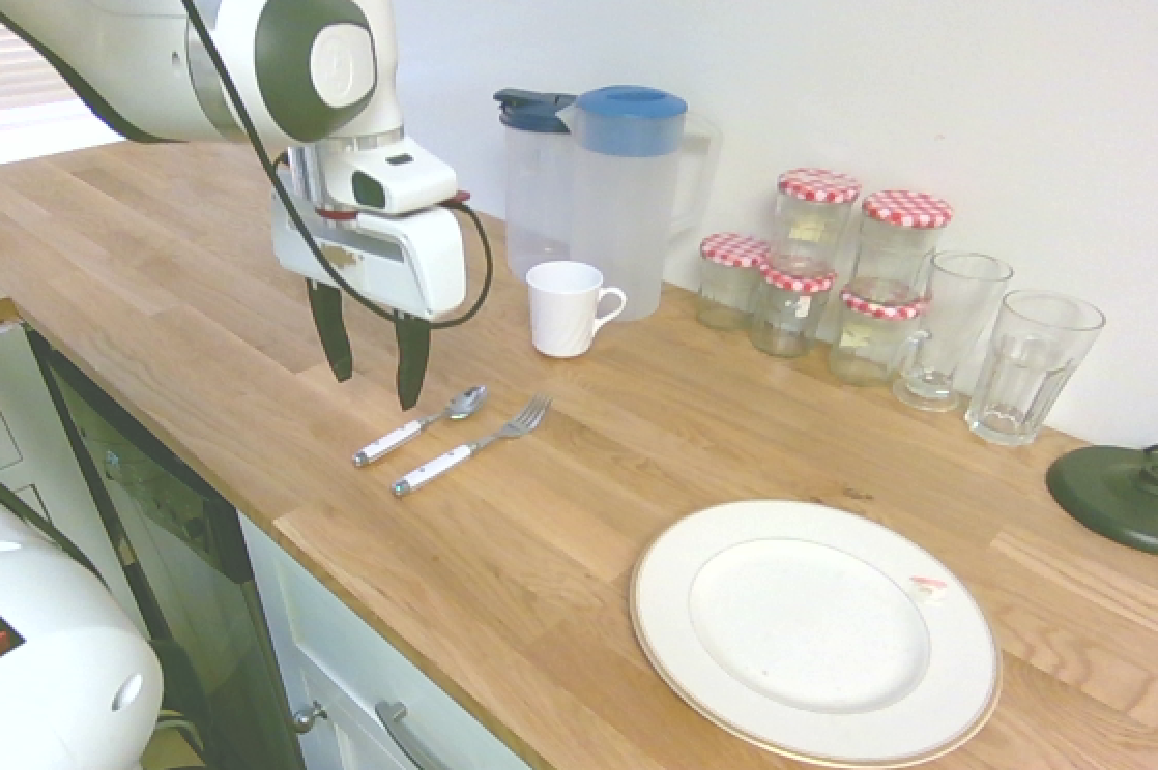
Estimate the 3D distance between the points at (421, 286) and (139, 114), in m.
0.20
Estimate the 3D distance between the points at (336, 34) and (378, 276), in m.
0.18
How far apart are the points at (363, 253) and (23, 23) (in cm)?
24.8
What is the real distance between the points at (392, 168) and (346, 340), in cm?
19.3
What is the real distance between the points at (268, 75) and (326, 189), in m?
0.13
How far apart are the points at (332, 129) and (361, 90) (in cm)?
3.4
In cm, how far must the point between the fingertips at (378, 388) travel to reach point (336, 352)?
4.9
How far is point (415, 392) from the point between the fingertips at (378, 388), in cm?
5.0
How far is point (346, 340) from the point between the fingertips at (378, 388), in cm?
5.2
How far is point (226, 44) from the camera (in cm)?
46.0
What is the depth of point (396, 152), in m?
0.59
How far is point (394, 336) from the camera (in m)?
0.66
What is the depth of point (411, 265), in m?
0.60
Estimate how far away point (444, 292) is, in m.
0.60
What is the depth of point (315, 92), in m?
0.48
